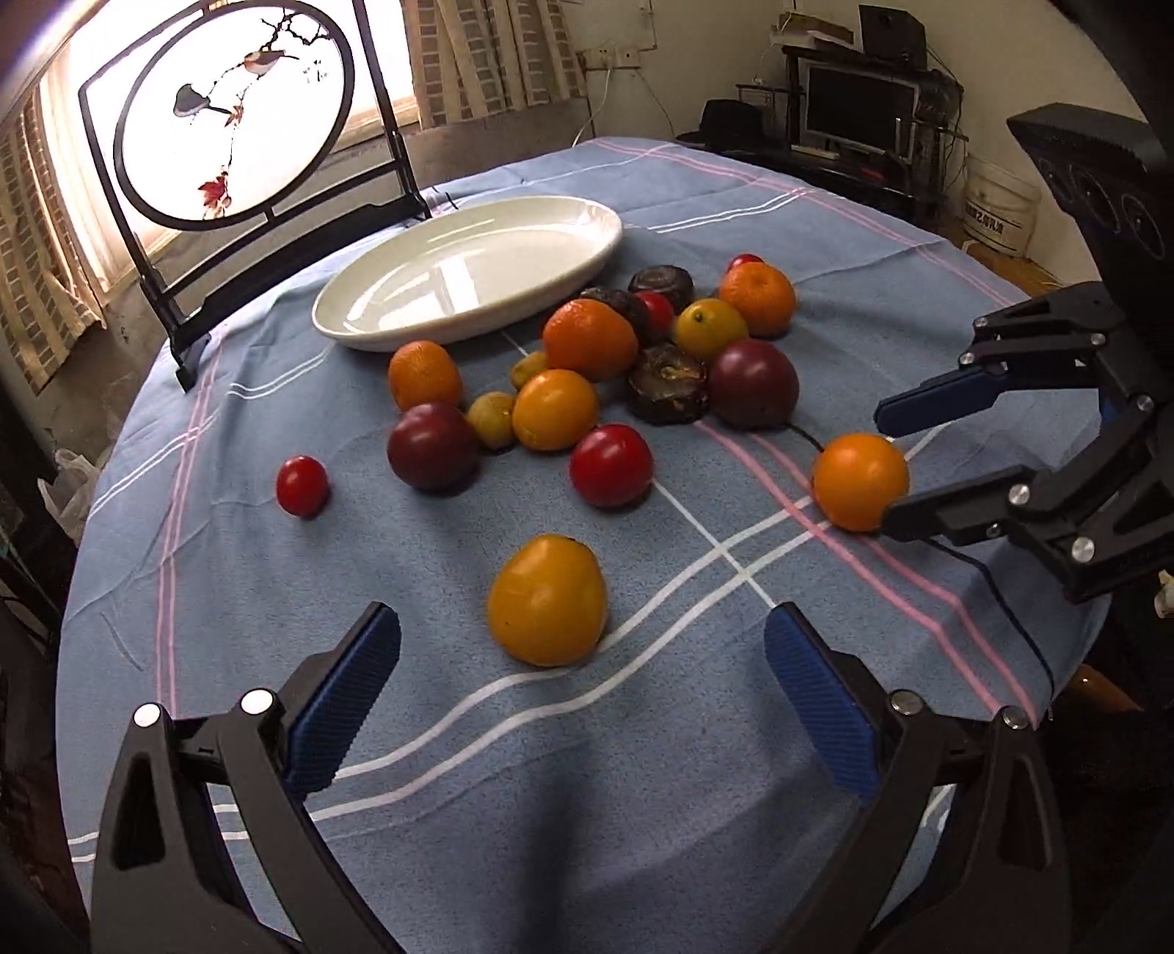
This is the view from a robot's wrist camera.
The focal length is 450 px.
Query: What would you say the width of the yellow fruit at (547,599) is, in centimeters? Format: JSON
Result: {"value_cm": 3.6}
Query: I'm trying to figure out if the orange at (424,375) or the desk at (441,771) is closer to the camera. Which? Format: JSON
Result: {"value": "desk"}
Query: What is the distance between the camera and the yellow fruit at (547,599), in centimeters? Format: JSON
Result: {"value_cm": 12.5}
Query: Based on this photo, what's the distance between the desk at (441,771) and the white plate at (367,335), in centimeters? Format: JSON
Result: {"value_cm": 23.4}
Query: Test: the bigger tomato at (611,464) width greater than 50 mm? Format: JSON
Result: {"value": false}
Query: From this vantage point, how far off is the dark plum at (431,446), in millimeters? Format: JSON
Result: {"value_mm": 179}
